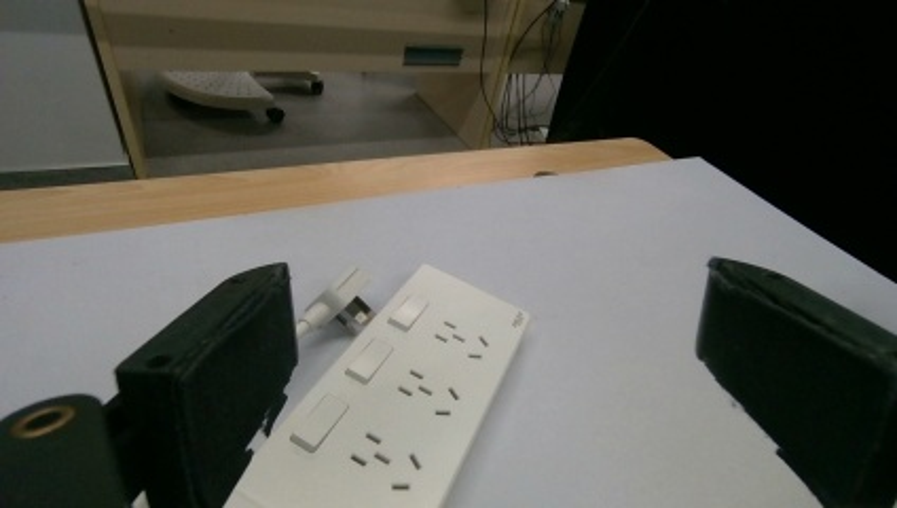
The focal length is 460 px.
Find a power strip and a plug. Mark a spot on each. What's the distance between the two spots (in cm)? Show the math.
Power strip: pixel (369, 445), depth ≈ 22.1 cm
Plug: pixel (337, 303), depth ≈ 27.8 cm
Difference across the image ≈ 6.9 cm
Depth difference = 27.8 - 22.1 = 5.7 cm
Total distance = sqrt(difference across the image^2 + depth difference^2) = sqrt(6.9^2 + 5.7^2) = 8.9 cm
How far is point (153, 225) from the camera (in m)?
0.37
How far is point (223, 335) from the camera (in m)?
0.07
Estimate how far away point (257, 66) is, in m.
1.29
